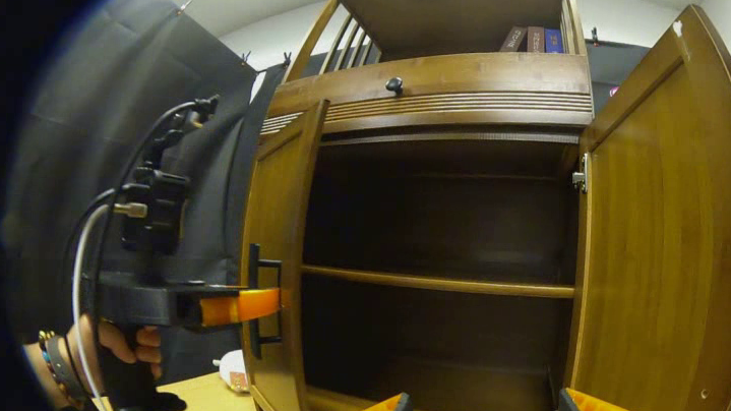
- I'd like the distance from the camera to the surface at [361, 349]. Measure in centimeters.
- 85.5 centimeters
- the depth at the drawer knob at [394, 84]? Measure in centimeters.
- 48.9 centimeters
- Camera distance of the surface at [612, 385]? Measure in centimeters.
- 17.4 centimeters
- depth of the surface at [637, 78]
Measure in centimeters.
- 17.1 centimeters
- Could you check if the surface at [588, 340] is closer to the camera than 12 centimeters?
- no
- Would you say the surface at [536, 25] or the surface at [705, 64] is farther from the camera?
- the surface at [536, 25]
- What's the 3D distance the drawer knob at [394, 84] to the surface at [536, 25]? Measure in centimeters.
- 60.2 centimeters
